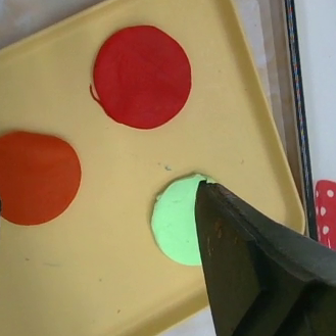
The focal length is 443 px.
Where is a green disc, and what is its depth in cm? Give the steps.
Location: (180, 220)
Edges: (172, 260), (186, 177)
Size in the image = √((186 − 172)² + (260 − 177)²) = 84 px
True size ≈ 6.0 cm
Distance = focal length × true size ÷ size in the image = 443 × 6.0 ÷ 84 = 31.6 cm
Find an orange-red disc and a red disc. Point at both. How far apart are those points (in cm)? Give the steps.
Orange-red disc: at (30, 178), depth ≈ 27.2 cm
Red disc: at (140, 77), depth ≈ 27.1 cm
Gap in the image plane ≈ 9.2 cm
Depth gap = 27.2 − 27.1 = 0.1 cm
Total distance = √(gap in the image plane² + depth gap²) = √(9.2² + 0.1²) = 9.2 cm
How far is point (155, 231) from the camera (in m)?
0.299
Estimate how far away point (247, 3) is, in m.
0.282
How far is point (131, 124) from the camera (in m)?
0.278
